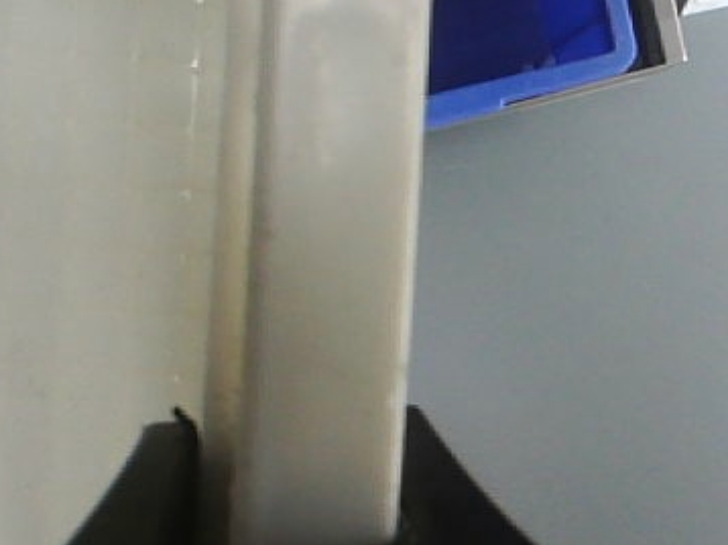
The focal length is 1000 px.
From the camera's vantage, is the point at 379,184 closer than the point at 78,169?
Yes

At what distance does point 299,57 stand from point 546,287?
1.051m

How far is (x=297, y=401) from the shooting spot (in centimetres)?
9.1

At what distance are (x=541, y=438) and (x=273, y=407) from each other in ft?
3.459

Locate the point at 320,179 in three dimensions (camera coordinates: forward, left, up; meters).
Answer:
(0.091, 0.004, 0.008)

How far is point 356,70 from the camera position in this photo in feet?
0.297

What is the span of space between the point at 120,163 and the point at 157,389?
6.6 cm

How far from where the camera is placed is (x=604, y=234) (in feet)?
3.688

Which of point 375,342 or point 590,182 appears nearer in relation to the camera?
point 375,342

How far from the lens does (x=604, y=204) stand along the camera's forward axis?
1.128 metres

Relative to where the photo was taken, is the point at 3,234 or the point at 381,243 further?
the point at 3,234

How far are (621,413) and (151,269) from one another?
90.0cm

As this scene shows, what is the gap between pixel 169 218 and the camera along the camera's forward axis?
29.9 centimetres

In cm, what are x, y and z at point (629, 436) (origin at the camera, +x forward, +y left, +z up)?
(111.2, -29.8, -18.4)

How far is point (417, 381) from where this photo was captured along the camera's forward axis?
1081 mm

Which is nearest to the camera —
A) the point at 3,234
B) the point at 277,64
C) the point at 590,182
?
the point at 277,64

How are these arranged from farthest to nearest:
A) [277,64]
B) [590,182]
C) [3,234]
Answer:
[590,182] → [3,234] → [277,64]

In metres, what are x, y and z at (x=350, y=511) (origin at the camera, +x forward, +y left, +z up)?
(0.092, 0.001, -0.022)

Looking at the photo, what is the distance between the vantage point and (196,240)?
0.987 feet

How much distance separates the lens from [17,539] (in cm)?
28.9

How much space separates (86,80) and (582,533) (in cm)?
92.3

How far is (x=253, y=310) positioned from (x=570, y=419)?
1.058m

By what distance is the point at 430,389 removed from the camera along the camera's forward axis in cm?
109.6
